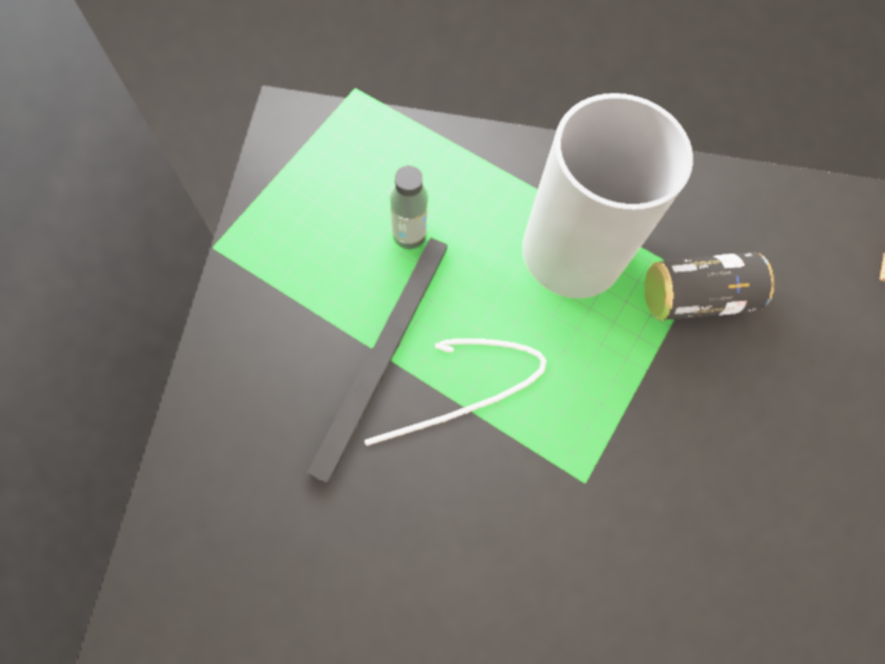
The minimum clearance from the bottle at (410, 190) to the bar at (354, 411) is 0.6 cm.
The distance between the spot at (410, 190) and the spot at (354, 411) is 23.6 cm.
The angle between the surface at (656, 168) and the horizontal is 90°.
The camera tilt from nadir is 21°.
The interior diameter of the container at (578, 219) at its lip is 11.8 cm.
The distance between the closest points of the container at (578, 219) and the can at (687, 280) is 2.3 cm.
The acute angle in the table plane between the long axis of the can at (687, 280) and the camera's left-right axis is 7°.
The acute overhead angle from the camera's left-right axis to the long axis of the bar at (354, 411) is 66°.
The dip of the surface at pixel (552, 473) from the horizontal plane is 0°.
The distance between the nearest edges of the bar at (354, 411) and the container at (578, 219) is 8.9 cm.
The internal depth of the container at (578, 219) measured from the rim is 19.1 cm.
